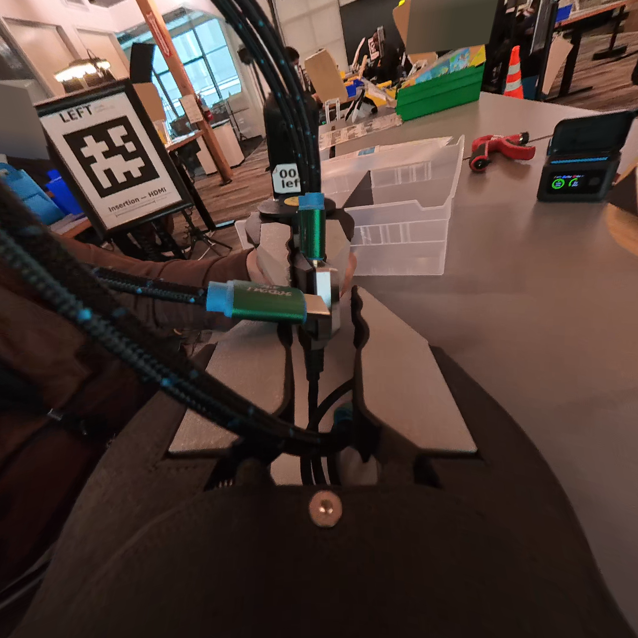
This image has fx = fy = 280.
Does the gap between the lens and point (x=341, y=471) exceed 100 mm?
yes

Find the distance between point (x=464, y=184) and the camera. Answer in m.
0.51 m

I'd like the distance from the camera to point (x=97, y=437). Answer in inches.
14 in

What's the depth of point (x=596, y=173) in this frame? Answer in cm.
34 cm

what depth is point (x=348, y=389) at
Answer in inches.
10 in

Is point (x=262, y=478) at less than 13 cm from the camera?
yes

